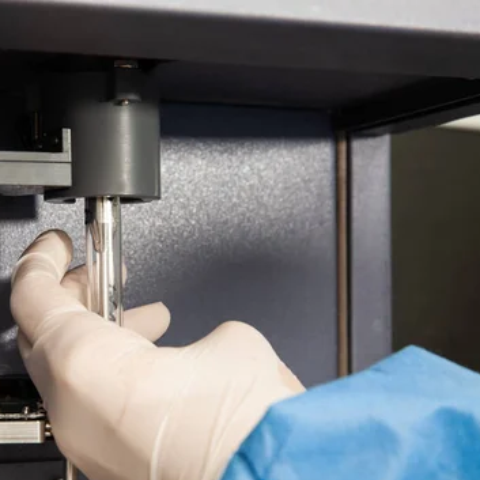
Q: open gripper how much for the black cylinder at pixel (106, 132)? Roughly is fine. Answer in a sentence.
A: It's about 7cm across.
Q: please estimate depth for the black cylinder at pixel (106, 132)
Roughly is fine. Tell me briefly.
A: Roughly 70cm from the viewpoint.
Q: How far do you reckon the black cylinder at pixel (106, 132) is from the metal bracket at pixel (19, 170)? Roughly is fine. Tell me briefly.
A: roughly 5cm
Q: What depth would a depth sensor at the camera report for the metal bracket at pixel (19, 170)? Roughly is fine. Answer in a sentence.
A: It's about 69cm away.
